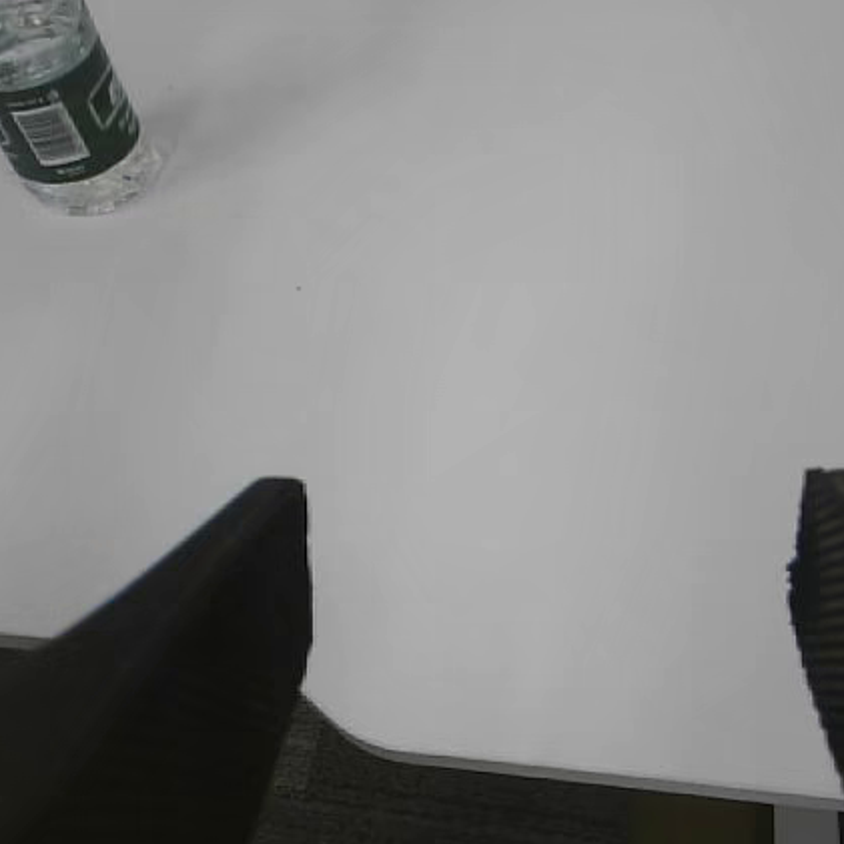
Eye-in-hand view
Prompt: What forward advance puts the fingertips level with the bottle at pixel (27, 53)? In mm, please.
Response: approx. 328 millimeters

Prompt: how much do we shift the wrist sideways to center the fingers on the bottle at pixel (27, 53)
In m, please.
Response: left by 0.213 meters

